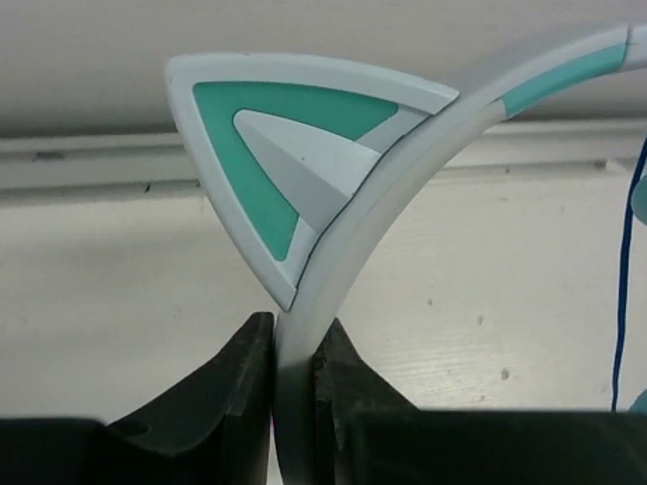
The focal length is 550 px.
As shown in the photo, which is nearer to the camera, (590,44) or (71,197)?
(590,44)

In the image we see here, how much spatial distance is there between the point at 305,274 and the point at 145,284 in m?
0.312

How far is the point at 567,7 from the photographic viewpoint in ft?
1.265

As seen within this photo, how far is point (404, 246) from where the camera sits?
443mm

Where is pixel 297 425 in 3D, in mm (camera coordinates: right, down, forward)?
(-6, 39, 115)

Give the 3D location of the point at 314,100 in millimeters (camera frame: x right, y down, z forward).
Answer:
(-2, -26, 104)

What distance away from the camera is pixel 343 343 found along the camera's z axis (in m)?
0.118

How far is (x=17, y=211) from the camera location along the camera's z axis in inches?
15.37

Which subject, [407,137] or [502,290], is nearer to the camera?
[407,137]

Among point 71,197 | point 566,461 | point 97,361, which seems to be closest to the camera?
point 566,461

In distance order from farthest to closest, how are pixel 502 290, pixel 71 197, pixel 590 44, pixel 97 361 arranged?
1. pixel 502 290
2. pixel 71 197
3. pixel 97 361
4. pixel 590 44

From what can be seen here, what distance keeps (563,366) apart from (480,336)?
0.075 meters

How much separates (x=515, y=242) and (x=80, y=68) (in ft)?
1.177

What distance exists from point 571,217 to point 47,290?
427mm

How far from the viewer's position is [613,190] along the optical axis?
0.498 m

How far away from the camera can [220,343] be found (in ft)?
1.298

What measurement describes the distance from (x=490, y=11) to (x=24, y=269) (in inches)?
14.50

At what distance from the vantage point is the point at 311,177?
106 mm

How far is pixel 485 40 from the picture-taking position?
41.1 cm

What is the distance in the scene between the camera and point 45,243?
0.389m

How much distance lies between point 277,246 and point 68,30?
0.988 ft

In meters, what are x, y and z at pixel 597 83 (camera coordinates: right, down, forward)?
(0.243, -0.141, 0.496)

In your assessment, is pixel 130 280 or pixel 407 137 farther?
pixel 130 280
